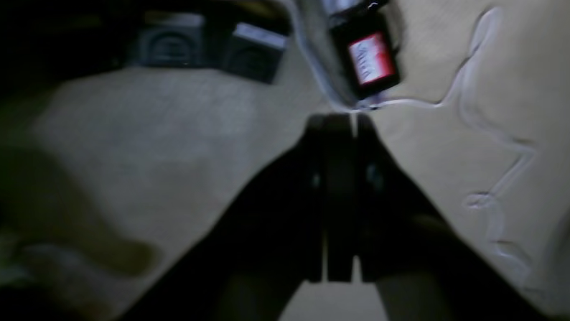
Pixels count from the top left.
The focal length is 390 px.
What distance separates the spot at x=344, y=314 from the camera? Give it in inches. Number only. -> 9.7
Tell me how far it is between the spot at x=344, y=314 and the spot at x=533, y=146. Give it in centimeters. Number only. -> 15.9
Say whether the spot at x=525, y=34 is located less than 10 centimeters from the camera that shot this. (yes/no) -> no
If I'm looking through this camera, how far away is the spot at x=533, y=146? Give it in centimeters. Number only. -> 22.5
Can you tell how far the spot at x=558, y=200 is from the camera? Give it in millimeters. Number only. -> 246
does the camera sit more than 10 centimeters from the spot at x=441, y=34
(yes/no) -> yes
